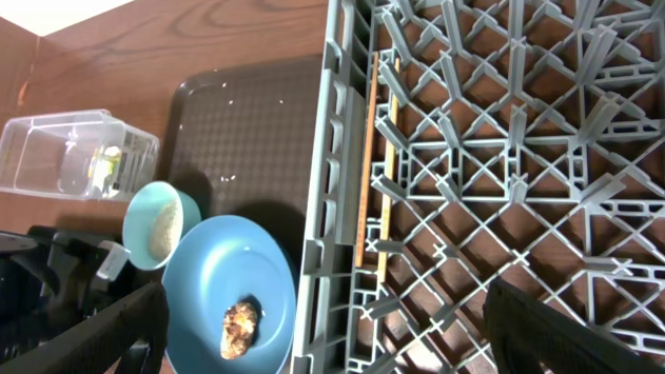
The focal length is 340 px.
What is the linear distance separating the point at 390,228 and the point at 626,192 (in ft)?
0.648

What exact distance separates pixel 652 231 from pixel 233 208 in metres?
0.429

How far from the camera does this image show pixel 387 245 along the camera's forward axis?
12.44 inches

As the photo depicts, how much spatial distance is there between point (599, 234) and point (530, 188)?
0.062m

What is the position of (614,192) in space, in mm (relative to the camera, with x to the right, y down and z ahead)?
(208, 4, 252)

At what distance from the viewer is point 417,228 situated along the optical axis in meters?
0.334

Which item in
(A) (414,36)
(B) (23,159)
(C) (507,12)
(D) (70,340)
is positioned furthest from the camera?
(B) (23,159)

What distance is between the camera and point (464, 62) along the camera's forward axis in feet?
1.161

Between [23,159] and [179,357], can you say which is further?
[23,159]

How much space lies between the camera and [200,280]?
1.463 feet

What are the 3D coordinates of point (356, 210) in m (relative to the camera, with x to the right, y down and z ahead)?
(0.026, 0.024, 0.361)

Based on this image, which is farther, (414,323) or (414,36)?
(414,36)

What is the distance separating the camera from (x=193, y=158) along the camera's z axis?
0.516 metres

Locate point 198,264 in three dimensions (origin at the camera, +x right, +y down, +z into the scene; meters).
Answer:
(-0.174, 0.101, 0.443)

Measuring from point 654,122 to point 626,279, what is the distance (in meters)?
0.126

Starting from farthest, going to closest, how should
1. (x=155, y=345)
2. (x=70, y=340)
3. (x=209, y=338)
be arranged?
(x=209, y=338)
(x=155, y=345)
(x=70, y=340)

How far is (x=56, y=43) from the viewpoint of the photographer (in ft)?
2.664

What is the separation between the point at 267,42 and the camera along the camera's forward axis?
49.9cm

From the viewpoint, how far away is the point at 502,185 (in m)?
0.313

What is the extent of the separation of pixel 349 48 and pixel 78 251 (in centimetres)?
39.6

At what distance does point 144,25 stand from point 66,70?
0.267 meters

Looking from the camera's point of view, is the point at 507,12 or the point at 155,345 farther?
the point at 507,12

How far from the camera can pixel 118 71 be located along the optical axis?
665 millimetres
